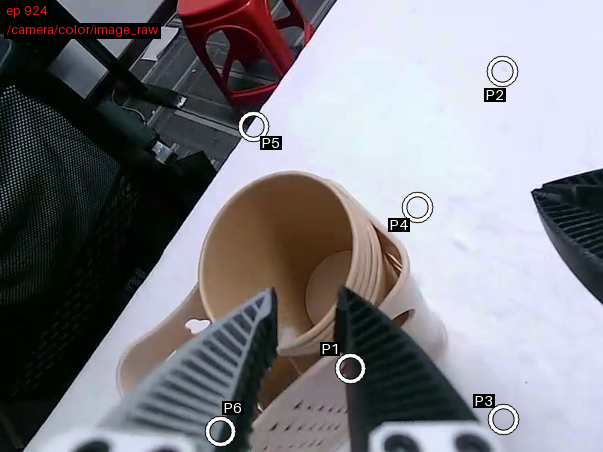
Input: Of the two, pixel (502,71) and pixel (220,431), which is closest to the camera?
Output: Pixel (220,431).
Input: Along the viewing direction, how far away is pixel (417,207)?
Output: 33.0 centimeters.
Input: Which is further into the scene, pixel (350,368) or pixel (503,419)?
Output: Pixel (503,419).
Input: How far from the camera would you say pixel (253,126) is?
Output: 42.3 centimeters.
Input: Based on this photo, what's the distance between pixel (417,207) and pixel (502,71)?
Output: 13.4 centimeters.
